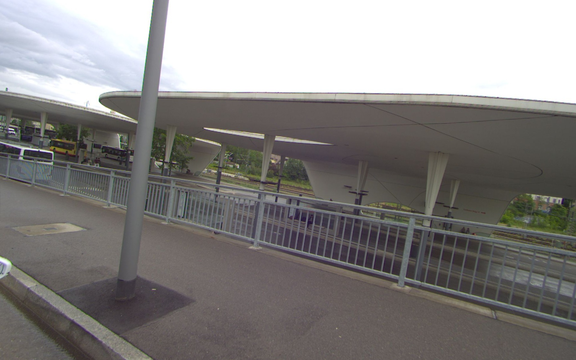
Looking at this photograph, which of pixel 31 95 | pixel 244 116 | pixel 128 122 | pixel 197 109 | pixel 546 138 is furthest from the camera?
pixel 128 122

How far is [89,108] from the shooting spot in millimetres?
31115

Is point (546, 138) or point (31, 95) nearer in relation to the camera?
point (546, 138)

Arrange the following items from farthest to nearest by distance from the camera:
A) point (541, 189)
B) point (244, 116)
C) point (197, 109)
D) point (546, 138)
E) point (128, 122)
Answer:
point (128, 122), point (541, 189), point (197, 109), point (244, 116), point (546, 138)

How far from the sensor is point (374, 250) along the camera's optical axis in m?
22.6

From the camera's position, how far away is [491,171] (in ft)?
55.7

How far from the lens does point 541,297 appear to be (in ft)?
58.1

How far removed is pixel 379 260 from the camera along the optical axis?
20.9m

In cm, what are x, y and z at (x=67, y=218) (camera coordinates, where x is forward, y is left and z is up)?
(620, 465, -61)

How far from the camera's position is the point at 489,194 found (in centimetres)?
3739

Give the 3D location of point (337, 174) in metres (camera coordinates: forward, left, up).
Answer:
(48.20, -7.90, 2.14)

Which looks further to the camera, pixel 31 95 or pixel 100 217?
pixel 31 95

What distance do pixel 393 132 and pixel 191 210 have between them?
8.04 m

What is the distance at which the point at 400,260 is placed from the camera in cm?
2141

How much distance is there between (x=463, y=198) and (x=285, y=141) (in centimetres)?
2691

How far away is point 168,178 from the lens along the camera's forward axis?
6557mm

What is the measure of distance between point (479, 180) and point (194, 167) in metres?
54.8

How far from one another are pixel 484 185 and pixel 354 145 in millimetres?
23993

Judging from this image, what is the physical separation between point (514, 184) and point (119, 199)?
103ft

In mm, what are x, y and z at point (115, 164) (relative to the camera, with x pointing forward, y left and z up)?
(61763, 36305, 4805)

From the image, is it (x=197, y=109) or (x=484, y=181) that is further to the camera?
(x=484, y=181)

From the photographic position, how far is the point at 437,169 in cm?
1279

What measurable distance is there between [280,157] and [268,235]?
1956 cm
